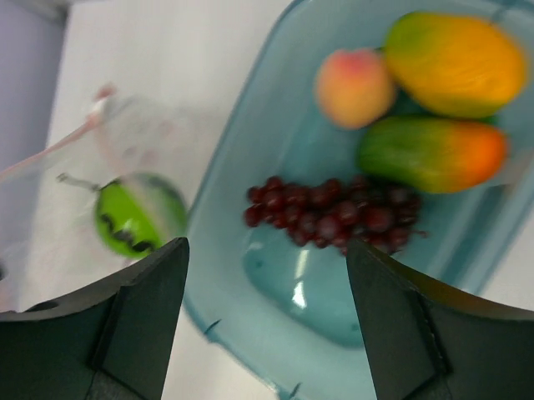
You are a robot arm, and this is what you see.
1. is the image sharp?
No, it's soft and a bit blurry overall, though the main objects are still easy to make out.
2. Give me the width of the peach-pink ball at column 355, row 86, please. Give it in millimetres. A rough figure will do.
66 millimetres
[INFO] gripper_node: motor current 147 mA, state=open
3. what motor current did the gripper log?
It logged 147 mA.
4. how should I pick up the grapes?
Close slowly with light force around the bunch so the grapes don't get crushed or pulled off.
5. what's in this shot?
A blue bin holding red grapes, a peach and two mango-like fruits, with a green item in clear plastic beside it and two dark gripper fingers in front.
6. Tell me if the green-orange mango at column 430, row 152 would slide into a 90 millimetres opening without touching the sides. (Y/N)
Y
